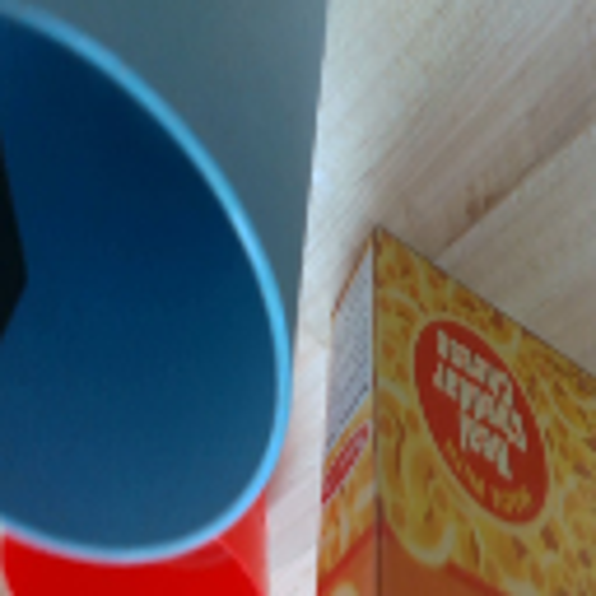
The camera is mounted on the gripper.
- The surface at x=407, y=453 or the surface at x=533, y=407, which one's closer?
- The surface at x=407, y=453.
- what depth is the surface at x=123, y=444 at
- About 11.8 centimeters.
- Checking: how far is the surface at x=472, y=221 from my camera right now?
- About 18.7 centimeters.
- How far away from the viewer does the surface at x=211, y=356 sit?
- About 12.2 centimeters.
